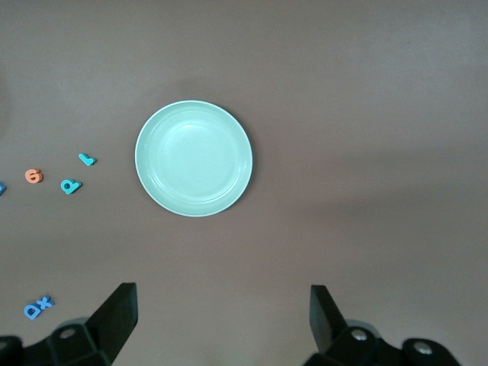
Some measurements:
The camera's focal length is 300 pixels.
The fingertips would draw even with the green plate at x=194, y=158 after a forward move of 14.4in.
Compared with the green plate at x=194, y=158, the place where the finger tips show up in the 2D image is lower.
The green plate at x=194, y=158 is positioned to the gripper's left.
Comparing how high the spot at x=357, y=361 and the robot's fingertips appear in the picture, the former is lower.
